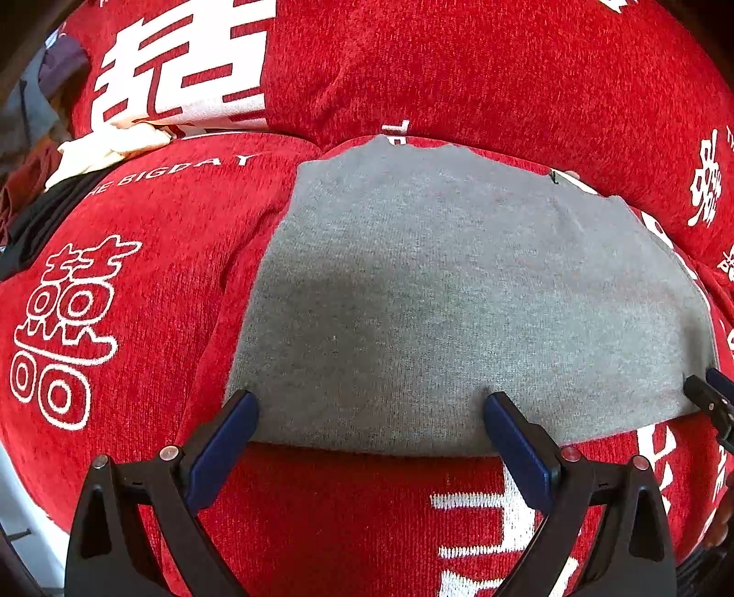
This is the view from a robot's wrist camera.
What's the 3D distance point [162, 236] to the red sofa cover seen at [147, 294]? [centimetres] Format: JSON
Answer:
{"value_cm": 5.8}
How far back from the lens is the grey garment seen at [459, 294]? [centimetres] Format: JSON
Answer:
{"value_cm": 13.5}
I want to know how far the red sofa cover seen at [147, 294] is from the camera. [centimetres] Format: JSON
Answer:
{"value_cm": 15.1}
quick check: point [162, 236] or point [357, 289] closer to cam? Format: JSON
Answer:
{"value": "point [357, 289]"}
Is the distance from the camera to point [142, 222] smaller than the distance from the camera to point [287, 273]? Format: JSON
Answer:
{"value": false}
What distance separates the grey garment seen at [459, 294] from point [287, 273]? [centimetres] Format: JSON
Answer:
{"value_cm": 8.6}
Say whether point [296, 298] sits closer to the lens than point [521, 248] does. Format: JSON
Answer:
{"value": true}
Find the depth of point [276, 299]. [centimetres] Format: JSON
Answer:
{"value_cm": 12.9}
